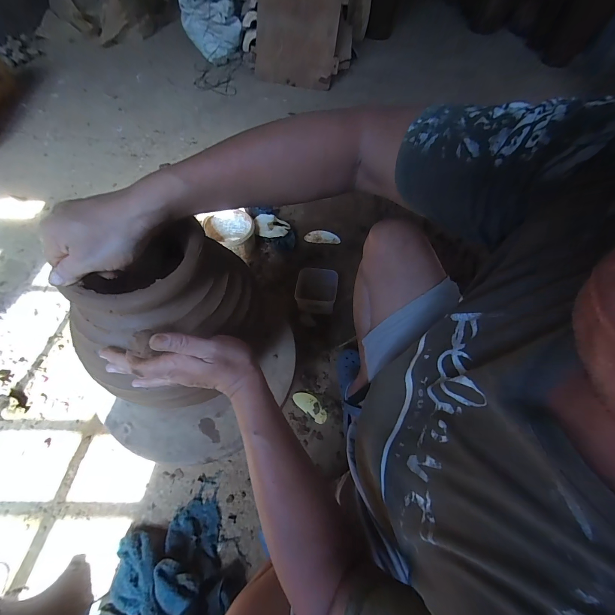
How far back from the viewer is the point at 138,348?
329mm

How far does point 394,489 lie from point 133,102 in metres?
2.158

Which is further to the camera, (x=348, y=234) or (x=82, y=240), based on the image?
(x=348, y=234)

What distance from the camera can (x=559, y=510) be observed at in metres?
0.156

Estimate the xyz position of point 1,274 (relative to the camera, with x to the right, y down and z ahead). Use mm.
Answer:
(-1061, -114, 1036)

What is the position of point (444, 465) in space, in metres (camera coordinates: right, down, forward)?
(0.103, 0.119, 0.225)

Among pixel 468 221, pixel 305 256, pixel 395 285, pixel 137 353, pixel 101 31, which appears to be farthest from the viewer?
pixel 101 31

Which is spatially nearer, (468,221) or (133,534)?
(468,221)

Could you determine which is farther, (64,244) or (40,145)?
(40,145)

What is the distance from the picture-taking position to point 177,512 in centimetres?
70.0

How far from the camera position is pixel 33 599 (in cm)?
61.0

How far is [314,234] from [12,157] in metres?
1.435

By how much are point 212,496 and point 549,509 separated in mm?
761

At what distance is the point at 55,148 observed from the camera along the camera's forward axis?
1.402 meters

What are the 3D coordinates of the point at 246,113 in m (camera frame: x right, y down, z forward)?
(-0.322, -1.029, 1.582)

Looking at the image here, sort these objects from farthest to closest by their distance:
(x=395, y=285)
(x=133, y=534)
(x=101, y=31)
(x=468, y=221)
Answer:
(x=101, y=31) > (x=133, y=534) > (x=395, y=285) > (x=468, y=221)

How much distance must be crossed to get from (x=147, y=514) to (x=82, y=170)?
140.9 centimetres

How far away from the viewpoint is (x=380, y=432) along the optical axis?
36.7cm

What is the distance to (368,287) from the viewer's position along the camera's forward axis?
0.609 metres

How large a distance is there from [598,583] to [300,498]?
0.778ft

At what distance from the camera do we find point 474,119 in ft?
0.830

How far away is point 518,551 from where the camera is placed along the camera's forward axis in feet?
0.535

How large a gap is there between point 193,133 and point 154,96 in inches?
19.89
